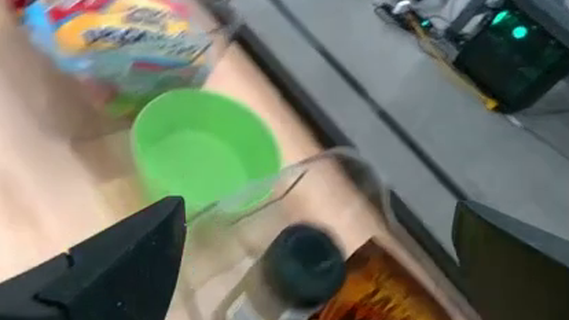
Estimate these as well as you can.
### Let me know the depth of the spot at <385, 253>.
Approximately 0.26 meters

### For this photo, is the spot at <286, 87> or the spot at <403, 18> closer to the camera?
The spot at <286, 87>

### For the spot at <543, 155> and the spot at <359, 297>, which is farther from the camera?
The spot at <543, 155>

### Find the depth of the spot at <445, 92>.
Approximately 2.57 meters

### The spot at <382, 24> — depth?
Approximately 2.78 meters

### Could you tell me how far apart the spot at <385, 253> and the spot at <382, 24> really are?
Approximately 2.75 meters

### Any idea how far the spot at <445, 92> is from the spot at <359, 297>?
Approximately 2.50 meters

